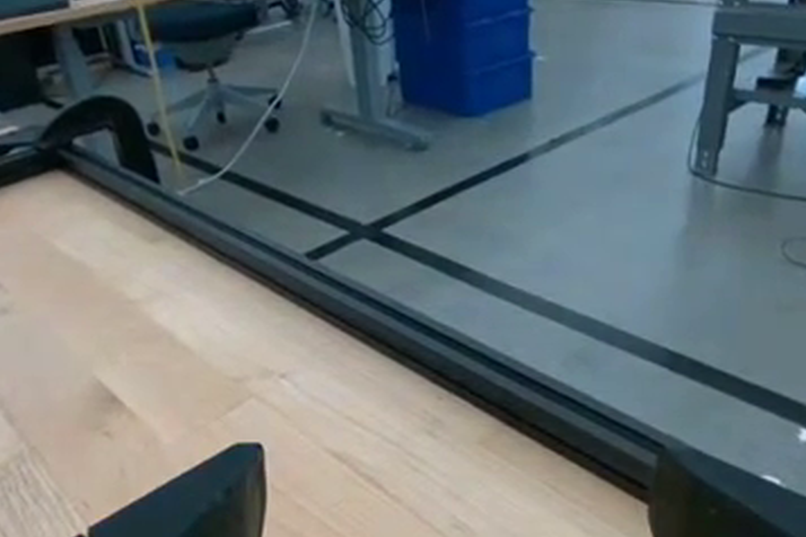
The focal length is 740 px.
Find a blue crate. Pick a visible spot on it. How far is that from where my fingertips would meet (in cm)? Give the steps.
Where the fingertips would meet: pixel (453, 476), depth ≈ 10.9 cm
Blue crate: pixel (452, 91), depth ≈ 328.6 cm
Ahead = object depth - fingertip depth = 328.6 - 10.9 = 317.7 cm
Right of the fingertips ≈ 30.5 cm
Down from the fingertips ≈ -118.5 cm
Straight-line distance = √(ahead² + right² + down²) = √(317.7² + 30.5² + (-118.5)²) = 340.4 cm
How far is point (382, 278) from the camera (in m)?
2.245
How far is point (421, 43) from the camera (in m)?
3.250
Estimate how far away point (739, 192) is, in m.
2.492
